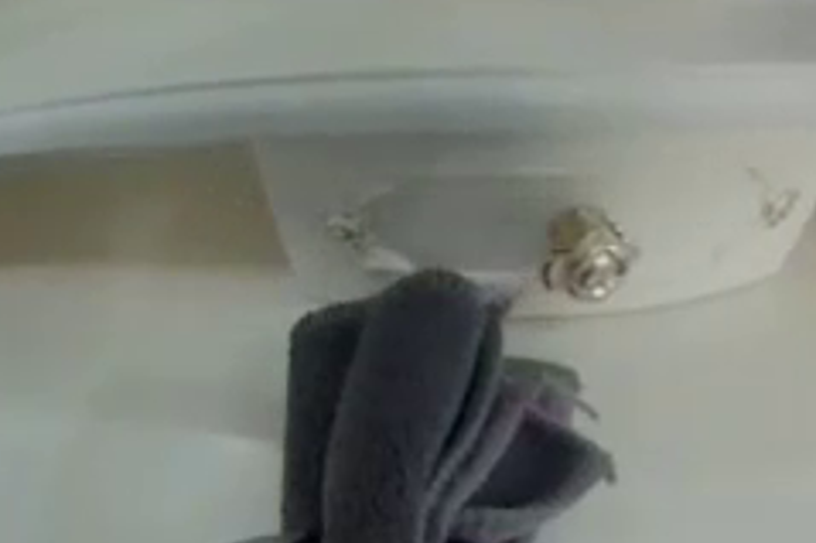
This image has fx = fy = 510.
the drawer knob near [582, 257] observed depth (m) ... 0.12
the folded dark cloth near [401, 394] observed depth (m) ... 0.11
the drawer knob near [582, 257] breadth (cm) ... 2
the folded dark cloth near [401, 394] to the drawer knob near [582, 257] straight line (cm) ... 6
